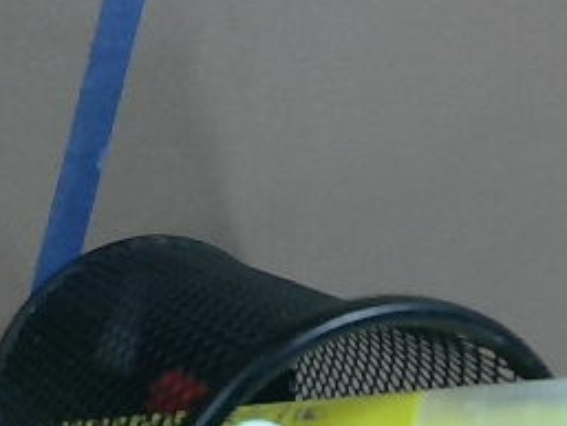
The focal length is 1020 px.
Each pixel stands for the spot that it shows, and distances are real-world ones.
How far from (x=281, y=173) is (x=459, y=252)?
0.206 feet

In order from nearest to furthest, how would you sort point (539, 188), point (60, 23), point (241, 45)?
point (60, 23) → point (241, 45) → point (539, 188)

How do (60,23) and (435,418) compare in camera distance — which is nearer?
(435,418)

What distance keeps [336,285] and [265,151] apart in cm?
4.2

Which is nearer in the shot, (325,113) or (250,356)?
(250,356)

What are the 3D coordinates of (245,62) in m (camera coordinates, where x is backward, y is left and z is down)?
(-0.252, 0.009, -0.037)

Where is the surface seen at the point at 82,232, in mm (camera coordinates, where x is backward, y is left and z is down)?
(-235, 47, 5)

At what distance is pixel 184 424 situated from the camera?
14.9cm

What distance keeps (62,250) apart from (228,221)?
0.044 m

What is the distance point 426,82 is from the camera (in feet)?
0.919

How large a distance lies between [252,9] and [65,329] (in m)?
0.093

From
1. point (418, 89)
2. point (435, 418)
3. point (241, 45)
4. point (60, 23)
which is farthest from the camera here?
point (418, 89)

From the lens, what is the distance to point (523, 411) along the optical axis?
0.173m

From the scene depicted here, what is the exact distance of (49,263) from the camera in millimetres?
232

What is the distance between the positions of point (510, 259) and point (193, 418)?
0.173m

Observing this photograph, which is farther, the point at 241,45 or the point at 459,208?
the point at 459,208

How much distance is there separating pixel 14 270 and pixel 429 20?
129 mm

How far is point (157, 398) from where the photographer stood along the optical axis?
0.557 feet

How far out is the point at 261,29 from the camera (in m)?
0.253

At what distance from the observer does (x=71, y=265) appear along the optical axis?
9.14 inches

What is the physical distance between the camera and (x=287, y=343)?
15.4 cm

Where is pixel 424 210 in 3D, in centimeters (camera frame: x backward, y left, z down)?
(-28.5, -3.8, -0.1)

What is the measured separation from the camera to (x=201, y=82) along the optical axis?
0.246 meters
